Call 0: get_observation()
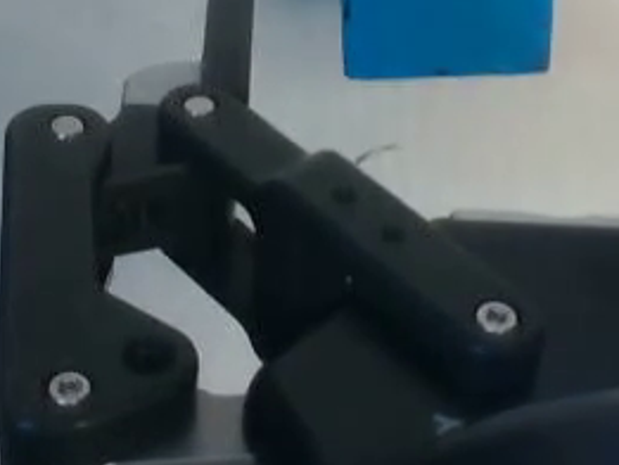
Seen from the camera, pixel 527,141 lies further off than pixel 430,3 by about 8.0 cm.
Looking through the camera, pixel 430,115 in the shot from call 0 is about 40.7 cm away.
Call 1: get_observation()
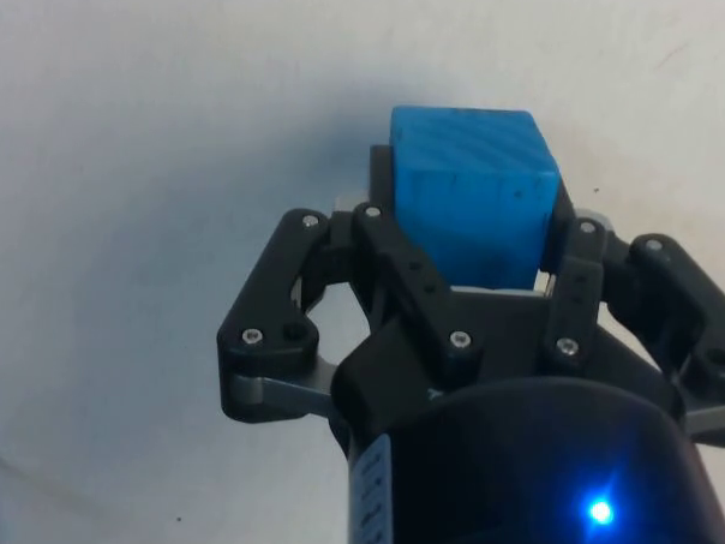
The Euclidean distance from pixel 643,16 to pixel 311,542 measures 37.0 cm.
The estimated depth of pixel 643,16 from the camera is 29.7 cm.
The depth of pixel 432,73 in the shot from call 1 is 31.1 cm.
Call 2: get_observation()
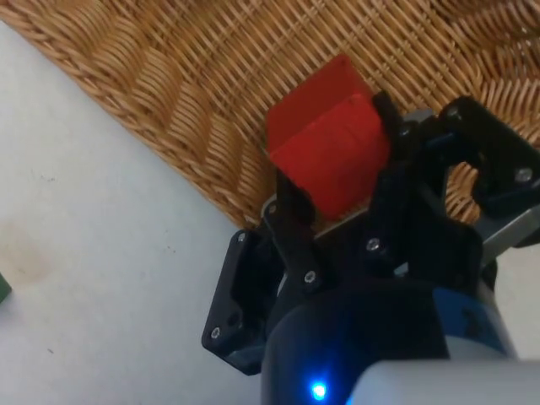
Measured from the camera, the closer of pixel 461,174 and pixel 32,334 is pixel 461,174.
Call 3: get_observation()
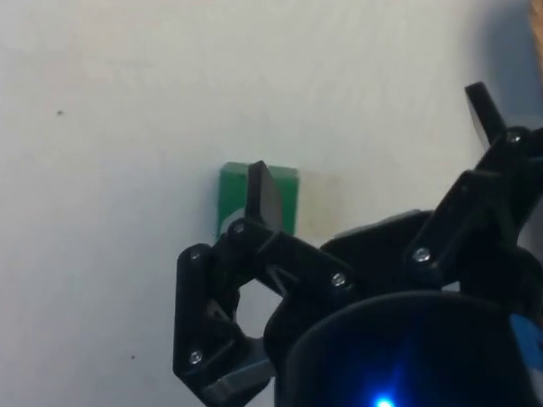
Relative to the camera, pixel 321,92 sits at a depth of 40.5 cm.
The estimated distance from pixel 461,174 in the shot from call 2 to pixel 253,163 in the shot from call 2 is 12.1 cm.
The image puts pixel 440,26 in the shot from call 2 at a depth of 28.9 cm.
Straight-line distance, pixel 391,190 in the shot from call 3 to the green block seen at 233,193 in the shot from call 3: 11.9 cm.
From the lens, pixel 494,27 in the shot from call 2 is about 27.5 cm away.
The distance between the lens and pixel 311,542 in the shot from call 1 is 48.5 cm.
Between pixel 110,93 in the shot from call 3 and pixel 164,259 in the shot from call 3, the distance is 12.2 cm.
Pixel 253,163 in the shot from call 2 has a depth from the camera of 30.0 cm.
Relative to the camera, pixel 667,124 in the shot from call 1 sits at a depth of 32.2 cm.
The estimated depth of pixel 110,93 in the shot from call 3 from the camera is 40.7 cm.
